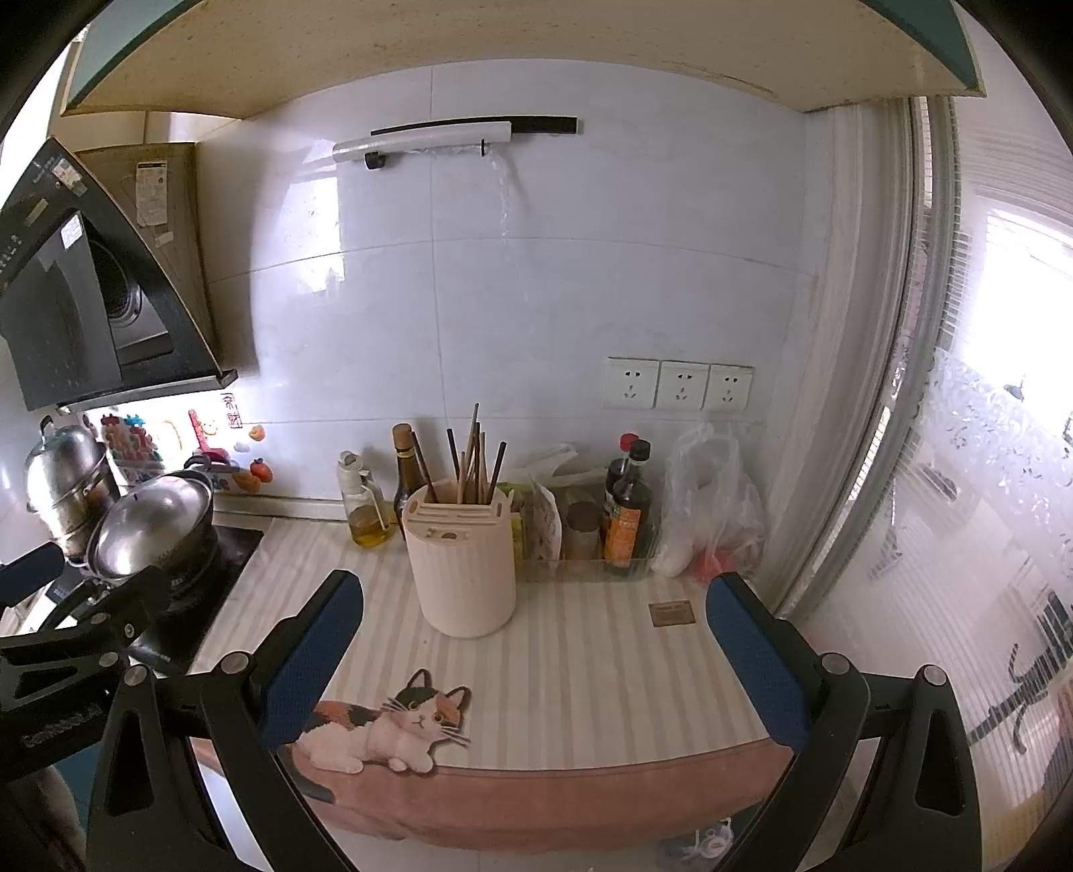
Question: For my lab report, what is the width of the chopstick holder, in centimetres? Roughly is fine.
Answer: ~14 centimetres

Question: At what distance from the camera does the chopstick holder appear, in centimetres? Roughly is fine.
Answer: ~50 centimetres

